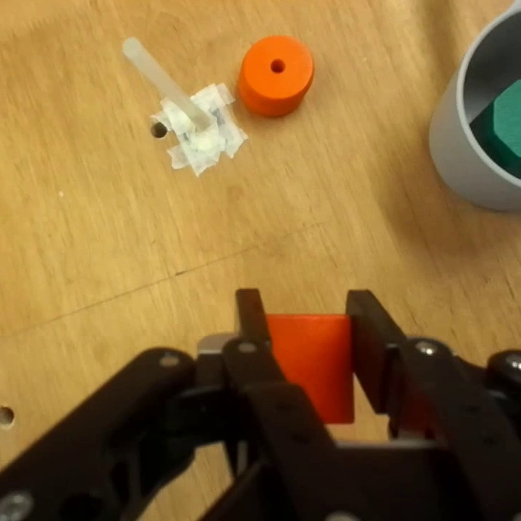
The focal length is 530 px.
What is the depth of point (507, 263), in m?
0.270
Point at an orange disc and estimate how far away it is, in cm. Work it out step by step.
Position in the image: (277, 69)
Endpoints: (268, 116), (284, 36)
Size in pixels = √((284 - 268)² + (116 - 36)²) = 82 px
Actual size ≈ 4.0 cm
Depth = focal length · actual size / size in pixels = 530 · 4.0 / 82 = 25.9 cm
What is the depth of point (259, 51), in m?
0.272
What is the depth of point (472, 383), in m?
0.106
